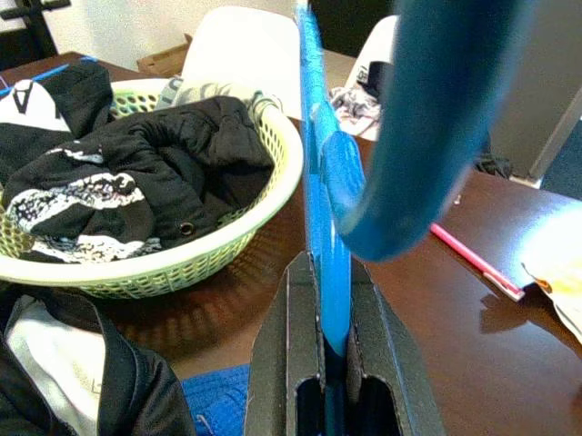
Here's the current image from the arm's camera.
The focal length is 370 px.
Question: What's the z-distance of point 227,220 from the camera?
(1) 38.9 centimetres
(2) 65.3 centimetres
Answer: 1

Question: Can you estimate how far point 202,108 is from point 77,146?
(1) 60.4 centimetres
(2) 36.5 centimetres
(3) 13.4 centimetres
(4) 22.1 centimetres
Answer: 3

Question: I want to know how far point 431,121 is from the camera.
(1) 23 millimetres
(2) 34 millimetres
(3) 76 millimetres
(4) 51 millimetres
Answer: 4

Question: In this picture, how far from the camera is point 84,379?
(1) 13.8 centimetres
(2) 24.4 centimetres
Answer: 2

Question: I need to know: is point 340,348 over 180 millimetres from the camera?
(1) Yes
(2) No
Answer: 2

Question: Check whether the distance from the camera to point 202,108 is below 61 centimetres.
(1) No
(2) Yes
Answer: 2

